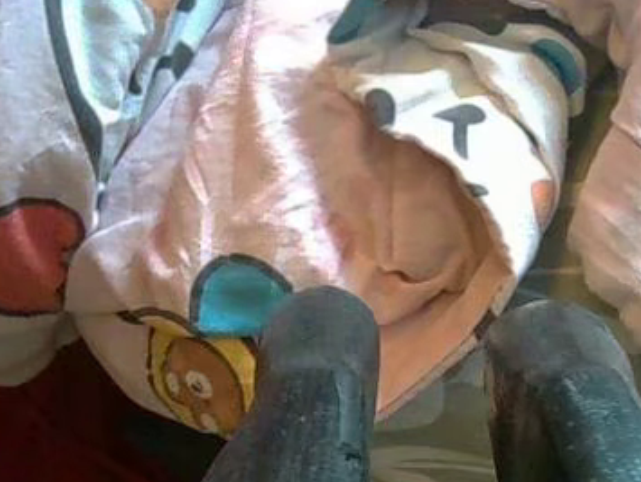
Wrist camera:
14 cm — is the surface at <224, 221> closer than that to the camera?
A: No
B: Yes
A
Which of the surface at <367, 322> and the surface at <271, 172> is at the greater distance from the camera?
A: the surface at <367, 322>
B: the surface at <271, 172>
B
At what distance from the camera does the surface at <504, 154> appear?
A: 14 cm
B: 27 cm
B
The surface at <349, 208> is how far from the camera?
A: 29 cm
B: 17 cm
A
